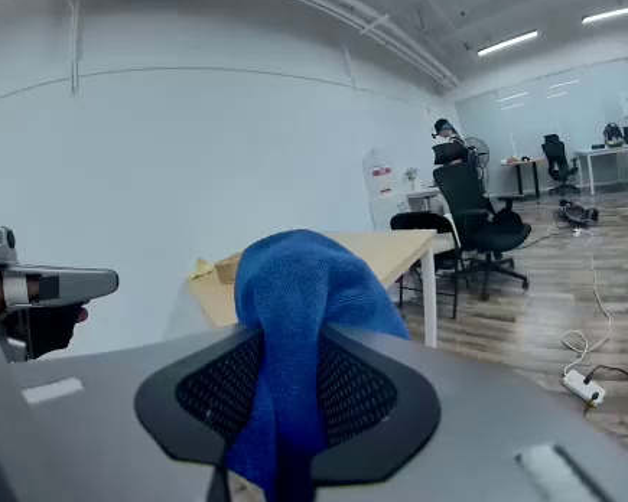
Point column 305, row 182 sits 1.75 m from the camera.
The range from the camera to point column 358, row 56 is 2.25 m.
Point column 270, row 212 sits 1.57 m from the camera.
The actual distance between point column 364, row 124 and point column 298, row 176 is close to 1.27 m.
The distance between the lens and point column 322, row 248 is 0.12 m.
Ranking point column 298, row 176 and point column 155, row 231 by depth, the farther comes out as point column 298, row 176.
Measured from the camera, point column 364, row 124 is 2.27 m away.
